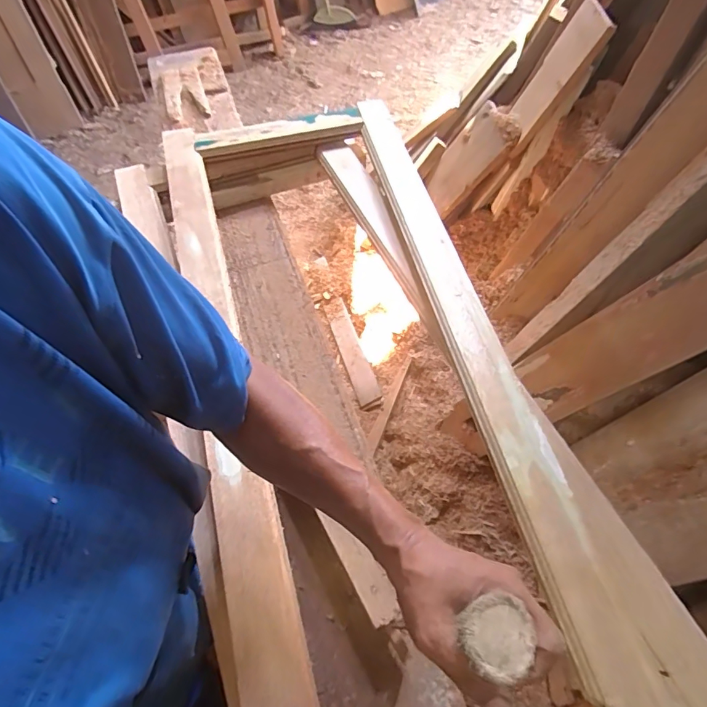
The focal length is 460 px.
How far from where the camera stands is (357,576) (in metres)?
0.522

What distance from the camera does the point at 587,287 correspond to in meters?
0.948

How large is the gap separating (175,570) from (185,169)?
29.50 inches

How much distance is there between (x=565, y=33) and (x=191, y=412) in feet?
4.361

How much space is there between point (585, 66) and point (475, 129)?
1.042ft

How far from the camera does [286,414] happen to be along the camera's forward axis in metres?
0.406

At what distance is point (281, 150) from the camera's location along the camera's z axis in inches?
37.98

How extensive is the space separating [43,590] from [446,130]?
1.536 metres

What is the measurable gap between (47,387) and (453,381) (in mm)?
1052

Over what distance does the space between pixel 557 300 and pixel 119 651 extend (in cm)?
98.6

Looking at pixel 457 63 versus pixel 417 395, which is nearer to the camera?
pixel 417 395

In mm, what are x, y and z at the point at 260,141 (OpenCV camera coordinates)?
(-194, -443, 951)

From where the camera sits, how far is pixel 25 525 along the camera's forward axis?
24.4 cm

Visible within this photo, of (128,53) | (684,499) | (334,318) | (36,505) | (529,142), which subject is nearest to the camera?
(36,505)

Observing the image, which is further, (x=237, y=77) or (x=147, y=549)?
(x=237, y=77)

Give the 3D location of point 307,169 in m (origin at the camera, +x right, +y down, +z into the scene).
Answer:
(-0.099, -0.399, 0.985)

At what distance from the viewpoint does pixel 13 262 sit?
0.209m

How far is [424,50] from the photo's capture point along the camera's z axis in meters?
2.368

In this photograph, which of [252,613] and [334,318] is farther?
[334,318]

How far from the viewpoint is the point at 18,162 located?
211 millimetres

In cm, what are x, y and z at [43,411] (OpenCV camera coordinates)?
(-16.6, 3.1, 24.5)

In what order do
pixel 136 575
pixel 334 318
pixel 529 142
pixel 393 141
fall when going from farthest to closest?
pixel 334 318
pixel 529 142
pixel 393 141
pixel 136 575

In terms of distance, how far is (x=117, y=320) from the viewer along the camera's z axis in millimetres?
269
